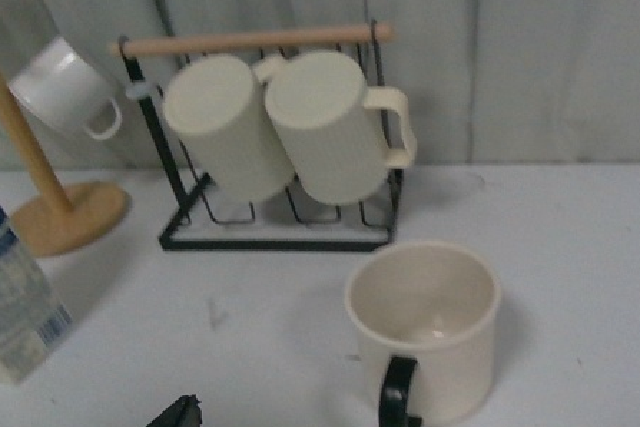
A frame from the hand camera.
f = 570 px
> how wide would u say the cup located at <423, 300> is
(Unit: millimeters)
82 mm
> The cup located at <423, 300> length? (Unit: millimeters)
119 mm
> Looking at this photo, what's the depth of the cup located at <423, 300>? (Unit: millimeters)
411 mm
